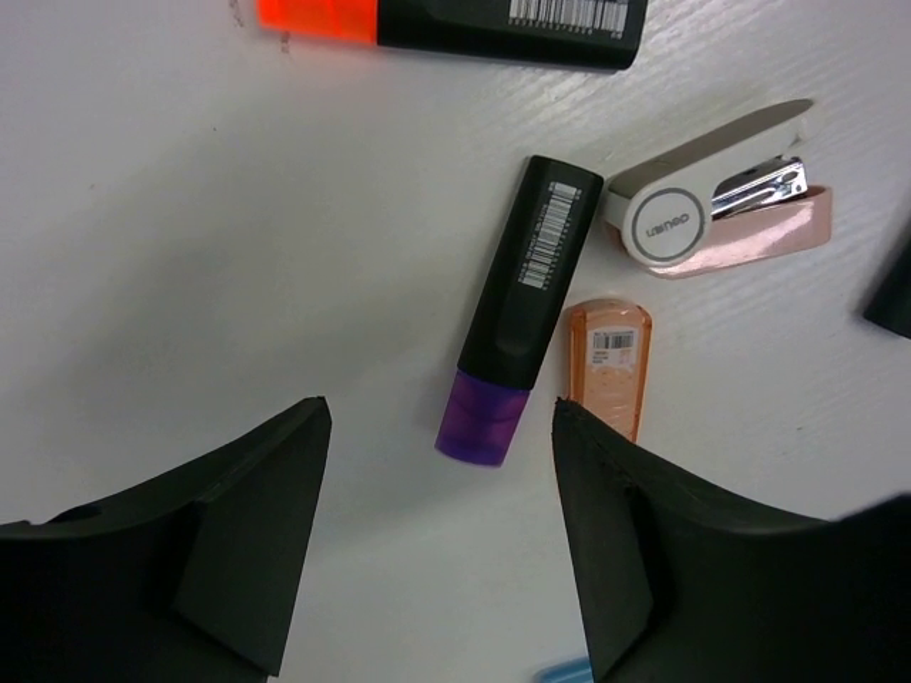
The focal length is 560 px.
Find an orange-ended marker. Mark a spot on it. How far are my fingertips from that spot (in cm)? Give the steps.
Where the fingertips would meet: at (435, 411), depth ≈ 14.9 cm
Orange-ended marker: at (590, 34), depth ≈ 15.1 cm
Forward = object depth - fingertip depth = 15.1 - 14.9 = 0.2 cm
Right of the fingertips ≈ 4.2 cm
Down from the fingertips ≈ -10.3 cm
Total distance = sqrt(forward^2 + right^2 + down^2) = sqrt(0.2^2 + 4.2^2 + (-10.3)^2) = 11.1 cm
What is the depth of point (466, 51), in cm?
15.5
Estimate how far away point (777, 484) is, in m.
0.22
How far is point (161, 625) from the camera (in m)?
0.07
